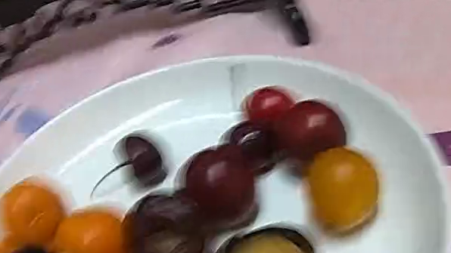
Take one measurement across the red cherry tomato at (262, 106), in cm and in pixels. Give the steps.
Real size ≈ 2.7 cm
Edge pixels: (247, 119), (284, 90)
Size in the image = √((284 - 247)² + (119 - 90)²) = 47 px
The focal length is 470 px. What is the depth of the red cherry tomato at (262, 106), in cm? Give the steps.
Distance = focal length · real size / size in the image = 470 · 2.7 / 47 = 27.0 cm
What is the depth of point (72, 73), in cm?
40.1
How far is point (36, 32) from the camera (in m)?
0.401
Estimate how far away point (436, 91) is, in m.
0.292
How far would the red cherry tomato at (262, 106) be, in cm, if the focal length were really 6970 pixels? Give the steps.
Distance = focal length · real size / size in the image = 6970 · 2.7 / 47 = 400.4 cm
